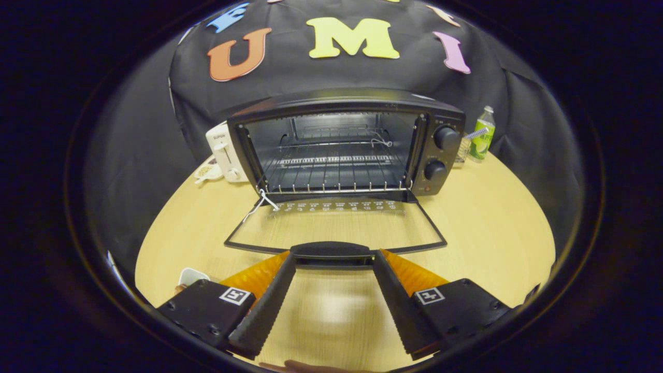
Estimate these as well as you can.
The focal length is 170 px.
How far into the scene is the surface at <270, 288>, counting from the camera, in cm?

8 cm

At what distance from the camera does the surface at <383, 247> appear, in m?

0.21 m

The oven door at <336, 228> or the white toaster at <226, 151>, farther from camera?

the white toaster

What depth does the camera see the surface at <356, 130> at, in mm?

403 mm

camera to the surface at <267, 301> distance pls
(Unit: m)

0.07 m

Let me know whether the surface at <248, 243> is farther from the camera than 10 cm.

yes

